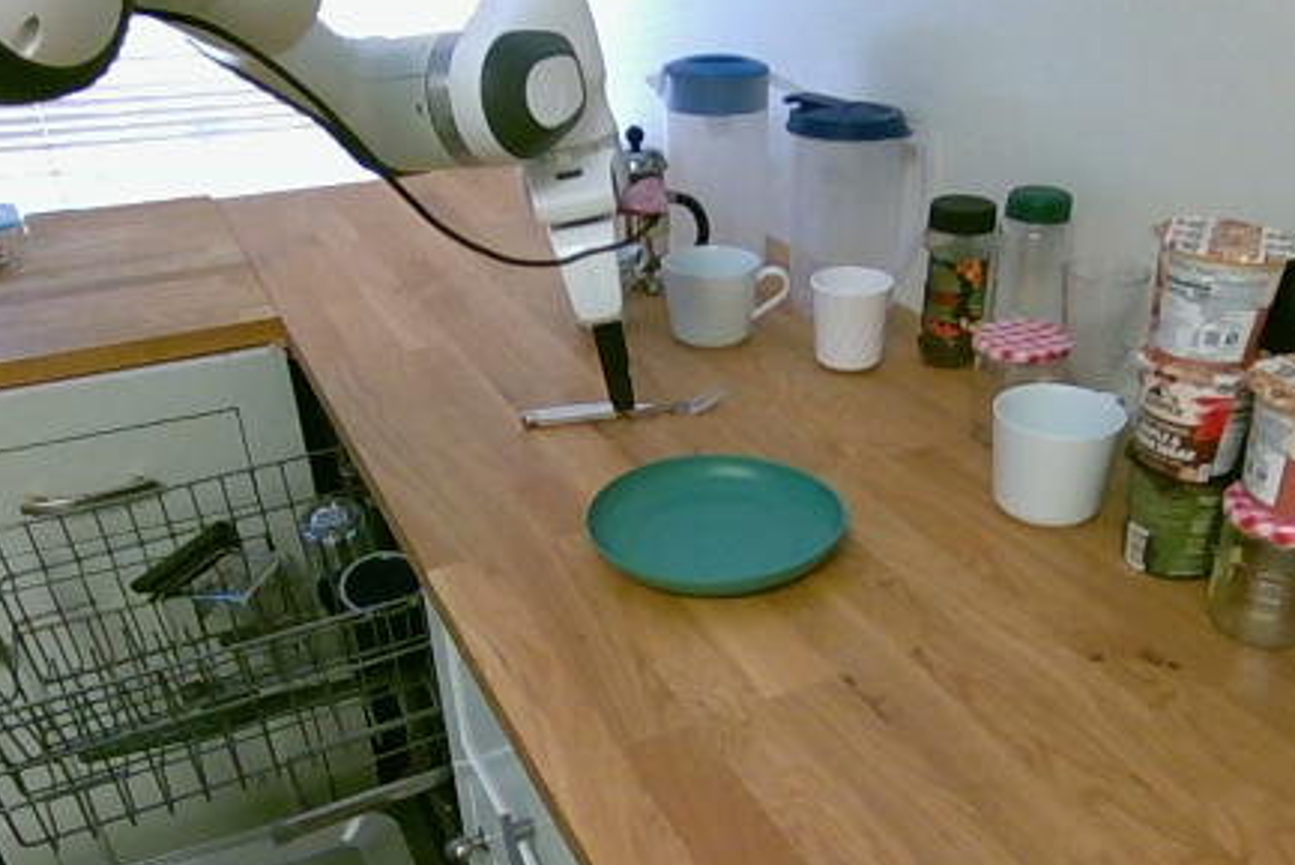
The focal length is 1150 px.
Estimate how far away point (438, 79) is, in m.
0.80
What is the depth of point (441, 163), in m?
0.84
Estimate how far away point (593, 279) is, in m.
0.89
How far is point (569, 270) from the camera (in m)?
0.89
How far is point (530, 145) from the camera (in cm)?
81.7
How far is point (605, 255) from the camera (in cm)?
88.7
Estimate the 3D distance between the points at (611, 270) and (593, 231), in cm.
3.2
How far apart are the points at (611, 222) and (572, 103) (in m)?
0.09
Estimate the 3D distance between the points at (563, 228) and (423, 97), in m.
0.14
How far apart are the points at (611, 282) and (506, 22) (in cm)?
19.3
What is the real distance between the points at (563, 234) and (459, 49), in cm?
14.8
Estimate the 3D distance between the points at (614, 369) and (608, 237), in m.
0.13
